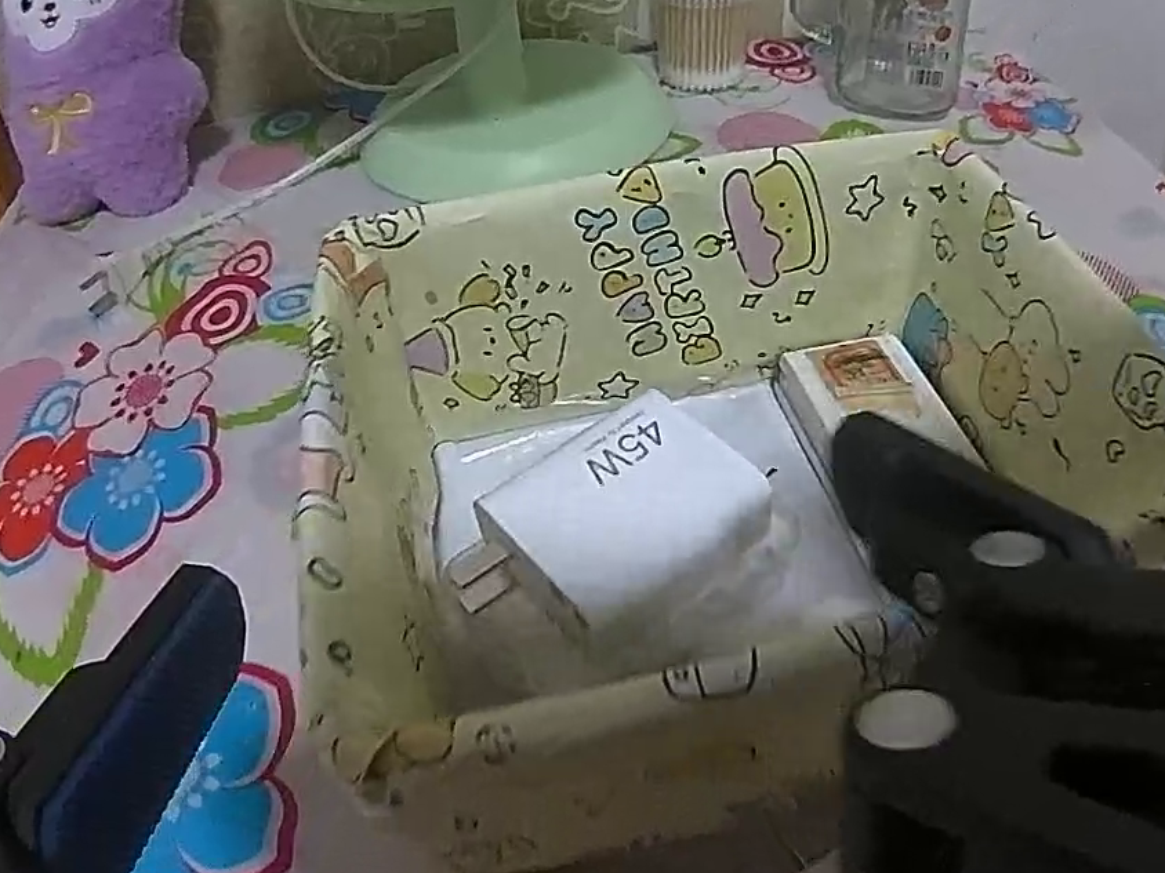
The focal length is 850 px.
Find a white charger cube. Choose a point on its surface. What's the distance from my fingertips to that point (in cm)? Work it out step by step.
Where the fingertips would meet: pixel (587, 554), depth ≈ 13.1 cm
White charger cube: pixel (646, 504), depth ≈ 19.3 cm
Forward = object depth - fingertip depth = 19.3 - 13.1 = 6.2 cm
Right of the fingertips ≈ 1.4 cm
Down from the fingertips ≈ 0.5 cm
Distance = sqrt(forward^2 + right^2 + down^2) = sqrt(6.2^2 + 1.4^2 + 0.5^2) = 6.4 cm
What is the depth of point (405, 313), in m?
0.24
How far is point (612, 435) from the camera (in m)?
0.21
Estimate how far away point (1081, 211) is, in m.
0.38
